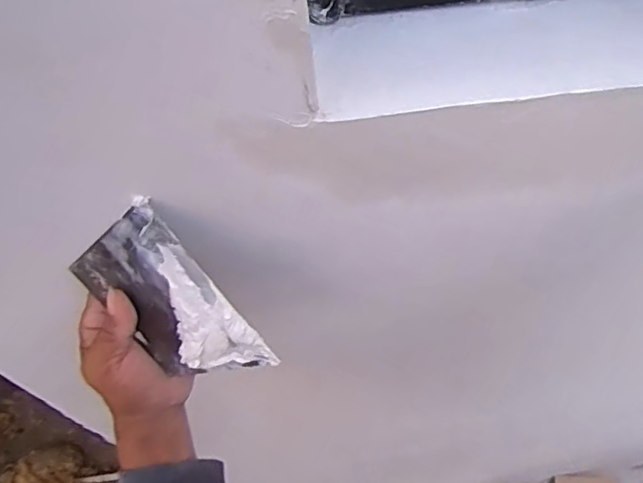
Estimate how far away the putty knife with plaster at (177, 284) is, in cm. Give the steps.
Endpoints: (136, 196), (274, 366)
True span ≈ 15.2 cm
Apparent span = √((274 - 136)² + (366 - 196)²) = 219 px
Focal length ≈ 570 px
Distance from the camera = focal length × true span / apparent span = 570 × 15.2 / 219 = 39.6 cm
